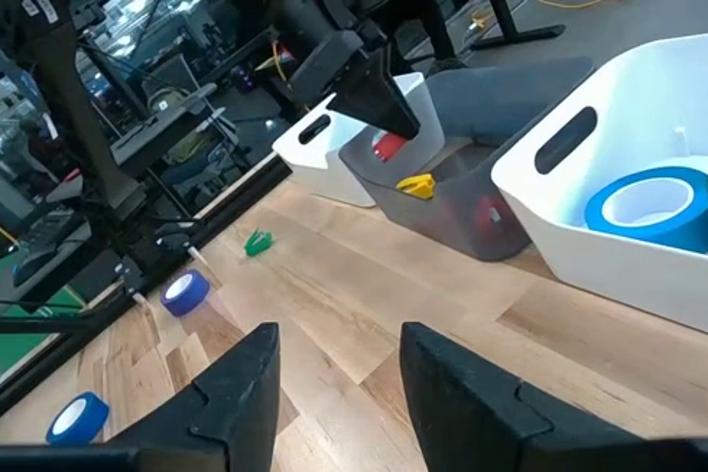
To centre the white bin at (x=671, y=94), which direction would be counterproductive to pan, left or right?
left

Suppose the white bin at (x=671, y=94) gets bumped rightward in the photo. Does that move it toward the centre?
no

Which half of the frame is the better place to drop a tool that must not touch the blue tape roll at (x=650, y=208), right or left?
left

